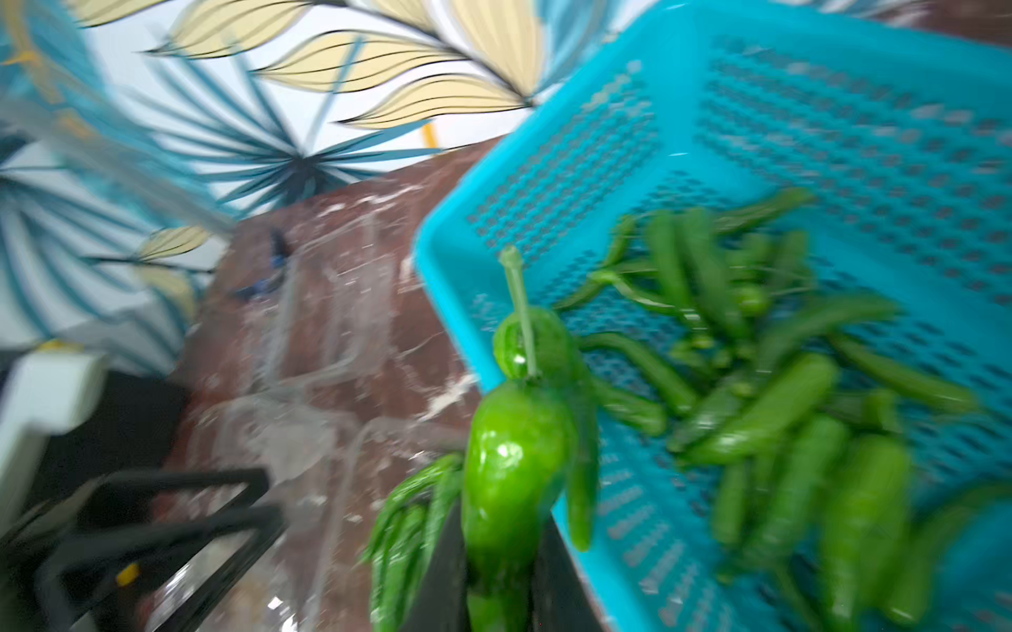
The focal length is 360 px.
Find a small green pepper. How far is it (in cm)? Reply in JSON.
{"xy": [796, 391], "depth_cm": 19.7}
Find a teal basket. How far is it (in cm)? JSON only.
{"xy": [739, 99], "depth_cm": 25.4}
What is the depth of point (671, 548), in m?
0.194
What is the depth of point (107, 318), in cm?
57.4
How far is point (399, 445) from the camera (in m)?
0.337
